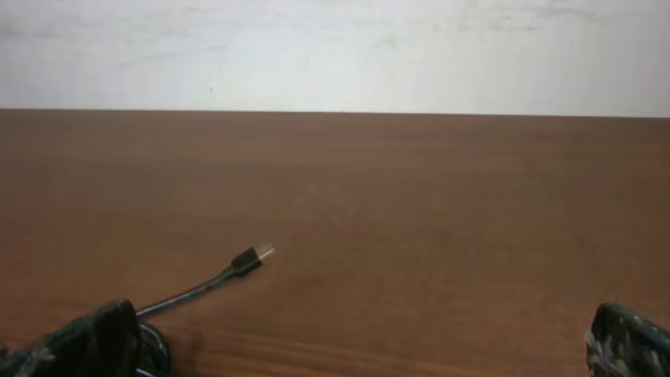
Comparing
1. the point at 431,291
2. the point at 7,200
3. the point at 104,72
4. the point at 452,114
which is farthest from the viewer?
the point at 104,72

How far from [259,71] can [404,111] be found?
21.0 cm

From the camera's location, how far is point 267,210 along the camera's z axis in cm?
45.8

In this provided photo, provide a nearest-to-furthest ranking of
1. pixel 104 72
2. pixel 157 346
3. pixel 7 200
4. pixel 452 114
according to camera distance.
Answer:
pixel 157 346 < pixel 7 200 < pixel 452 114 < pixel 104 72

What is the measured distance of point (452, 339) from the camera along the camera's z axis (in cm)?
30.6

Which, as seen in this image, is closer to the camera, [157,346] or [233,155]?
[157,346]

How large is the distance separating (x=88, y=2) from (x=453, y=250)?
0.604m

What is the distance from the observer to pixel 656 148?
494 millimetres

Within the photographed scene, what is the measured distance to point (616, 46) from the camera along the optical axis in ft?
1.717

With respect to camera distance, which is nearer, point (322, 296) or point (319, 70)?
point (322, 296)

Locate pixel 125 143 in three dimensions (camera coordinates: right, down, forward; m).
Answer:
(-0.276, -0.060, 0.624)

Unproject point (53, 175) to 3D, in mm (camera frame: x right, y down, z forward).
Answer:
(-333, -17, 565)

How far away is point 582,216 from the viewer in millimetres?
403

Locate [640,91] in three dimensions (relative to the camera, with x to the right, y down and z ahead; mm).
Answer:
(384, -121, 544)

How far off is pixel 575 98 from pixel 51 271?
602 mm

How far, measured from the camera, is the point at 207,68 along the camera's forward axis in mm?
662

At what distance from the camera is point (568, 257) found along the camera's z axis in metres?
0.361

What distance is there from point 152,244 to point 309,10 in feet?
1.134

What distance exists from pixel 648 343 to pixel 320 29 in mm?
574

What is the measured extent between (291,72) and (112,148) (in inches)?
9.96

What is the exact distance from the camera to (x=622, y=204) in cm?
41.2

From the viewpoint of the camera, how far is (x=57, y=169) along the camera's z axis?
57.5 cm
